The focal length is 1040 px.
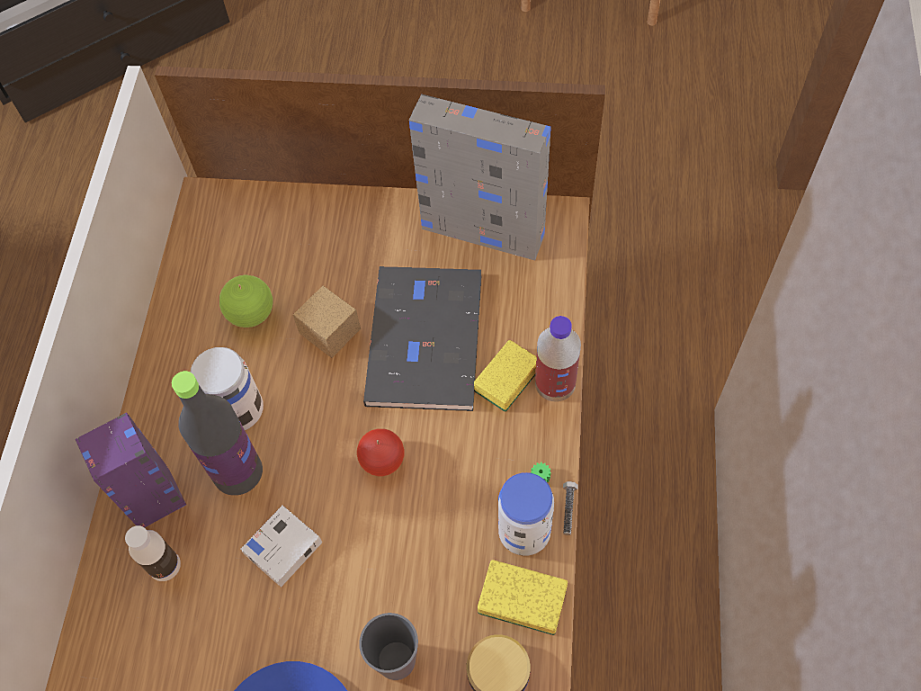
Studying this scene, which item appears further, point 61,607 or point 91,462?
point 61,607

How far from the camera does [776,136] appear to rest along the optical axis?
288.0 cm

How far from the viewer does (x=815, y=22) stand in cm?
307.7

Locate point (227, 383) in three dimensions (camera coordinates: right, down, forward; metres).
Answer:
(-0.333, 0.055, 1.489)

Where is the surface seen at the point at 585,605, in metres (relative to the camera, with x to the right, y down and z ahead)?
(0.274, 0.569, 2.279)

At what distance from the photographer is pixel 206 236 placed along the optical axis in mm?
1778

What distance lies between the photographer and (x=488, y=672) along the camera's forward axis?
138.0 centimetres

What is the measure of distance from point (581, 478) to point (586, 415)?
0.162 meters

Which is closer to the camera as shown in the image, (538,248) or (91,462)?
(91,462)

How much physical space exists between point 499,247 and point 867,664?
2.746ft

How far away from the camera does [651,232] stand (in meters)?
2.743

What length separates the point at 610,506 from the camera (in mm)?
2386

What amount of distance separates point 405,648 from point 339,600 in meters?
0.117

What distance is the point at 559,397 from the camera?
1.592 meters

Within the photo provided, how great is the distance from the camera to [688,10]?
3121 mm

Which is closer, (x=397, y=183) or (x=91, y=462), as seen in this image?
(x=91, y=462)

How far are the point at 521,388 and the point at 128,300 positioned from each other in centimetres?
62.7
